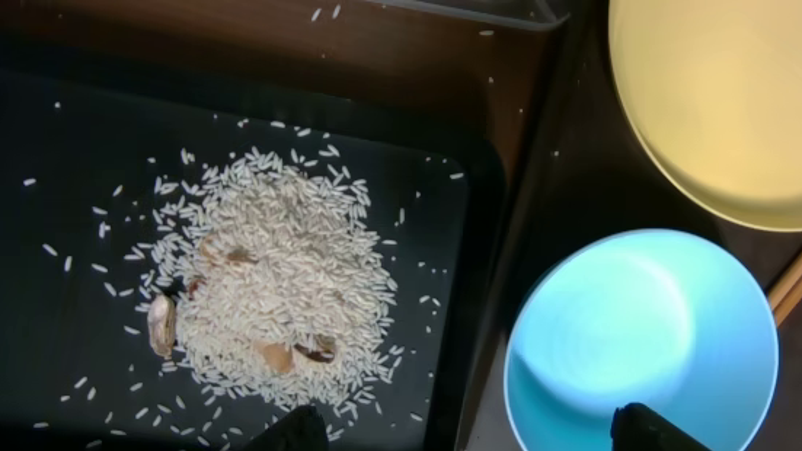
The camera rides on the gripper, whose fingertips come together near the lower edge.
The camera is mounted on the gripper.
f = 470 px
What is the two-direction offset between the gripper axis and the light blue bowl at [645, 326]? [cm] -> You'd move 9.2cm to the right and 6.3cm down.
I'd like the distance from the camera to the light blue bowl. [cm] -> Looks like 24.1cm.
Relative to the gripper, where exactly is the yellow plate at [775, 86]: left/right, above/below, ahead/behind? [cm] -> 15.5cm to the right, 4.8cm up and 17.8cm forward.
